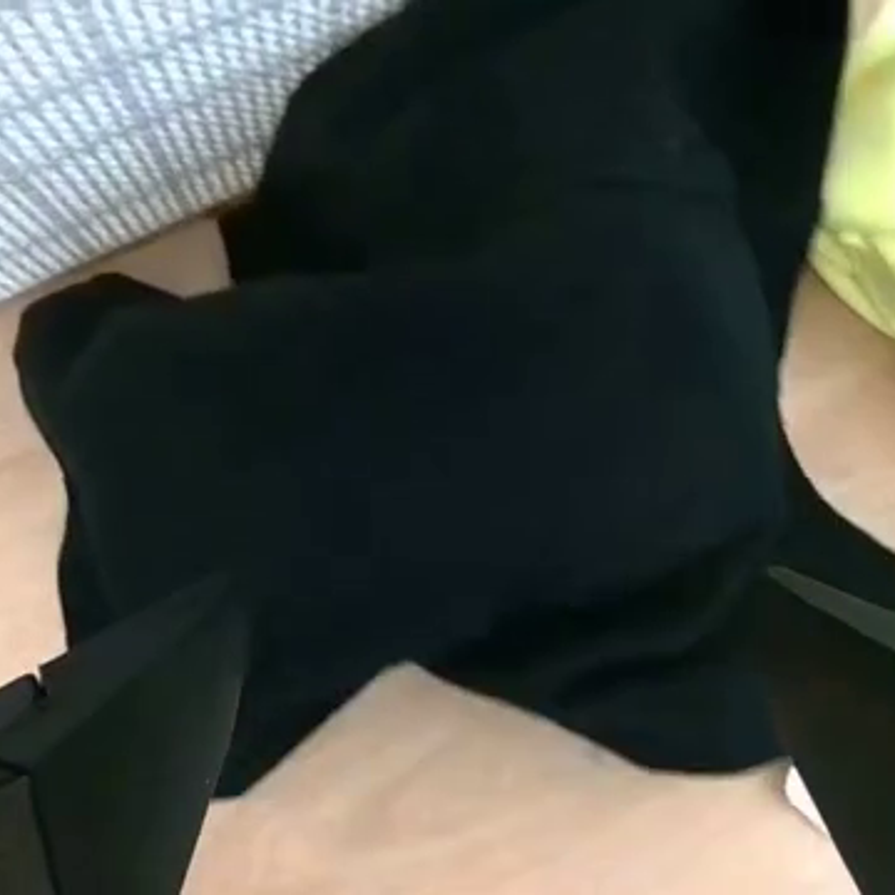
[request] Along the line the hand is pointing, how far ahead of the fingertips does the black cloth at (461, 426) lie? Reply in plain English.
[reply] Roughly 0.049 metres.
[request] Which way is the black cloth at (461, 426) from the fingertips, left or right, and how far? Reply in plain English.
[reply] 0.002 metres to the left, roughly.
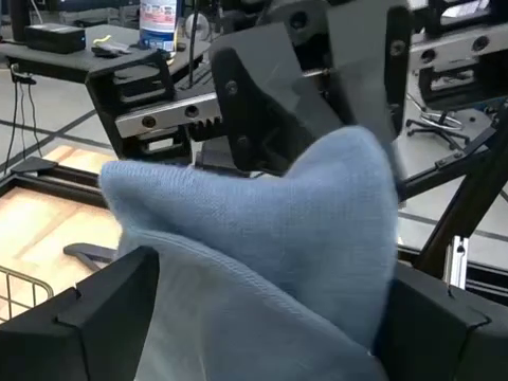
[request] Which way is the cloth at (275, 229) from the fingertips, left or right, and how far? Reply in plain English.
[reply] 0.005 metres to the right, roughly.
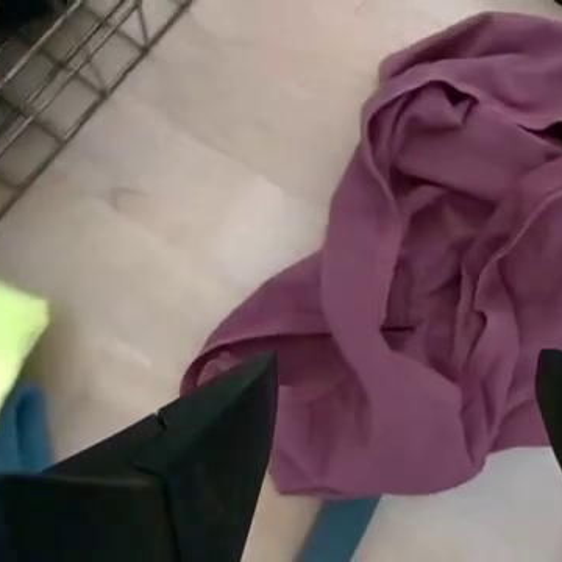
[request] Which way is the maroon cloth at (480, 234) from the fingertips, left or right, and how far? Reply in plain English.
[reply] 0.039 metres to the right, roughly.
